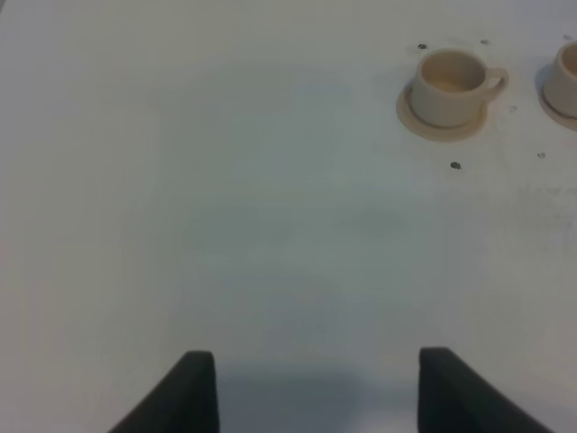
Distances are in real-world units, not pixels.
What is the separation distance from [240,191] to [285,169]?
38 mm

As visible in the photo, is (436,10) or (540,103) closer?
(540,103)

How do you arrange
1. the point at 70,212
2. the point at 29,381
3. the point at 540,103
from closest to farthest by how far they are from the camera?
1. the point at 29,381
2. the point at 70,212
3. the point at 540,103

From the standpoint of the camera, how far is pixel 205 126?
1.423 ft

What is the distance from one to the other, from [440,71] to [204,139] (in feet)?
0.608

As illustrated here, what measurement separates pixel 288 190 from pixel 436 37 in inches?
8.04

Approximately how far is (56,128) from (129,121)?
5.3 centimetres

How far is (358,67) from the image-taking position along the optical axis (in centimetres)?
46.9

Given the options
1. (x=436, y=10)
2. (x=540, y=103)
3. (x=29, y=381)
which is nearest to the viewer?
(x=29, y=381)

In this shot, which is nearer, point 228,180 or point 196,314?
point 196,314

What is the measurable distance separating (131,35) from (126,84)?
5.9cm

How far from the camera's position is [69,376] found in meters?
0.333

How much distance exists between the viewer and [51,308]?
0.354m

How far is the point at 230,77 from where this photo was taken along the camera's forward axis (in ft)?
1.514

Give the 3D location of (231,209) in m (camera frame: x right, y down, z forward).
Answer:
(-0.039, -0.005, 0.394)

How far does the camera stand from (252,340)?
34.4 centimetres

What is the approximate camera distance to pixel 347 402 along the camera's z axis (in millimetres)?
325

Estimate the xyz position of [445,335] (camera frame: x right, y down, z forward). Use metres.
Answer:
(0.095, 0.072, 0.347)

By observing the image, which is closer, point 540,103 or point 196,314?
point 196,314

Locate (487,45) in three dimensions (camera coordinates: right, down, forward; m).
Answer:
(0.168, -0.145, 0.485)

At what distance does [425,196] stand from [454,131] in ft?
0.214

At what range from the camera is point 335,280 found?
1.202ft

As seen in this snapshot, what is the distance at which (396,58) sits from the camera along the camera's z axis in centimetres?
47.5
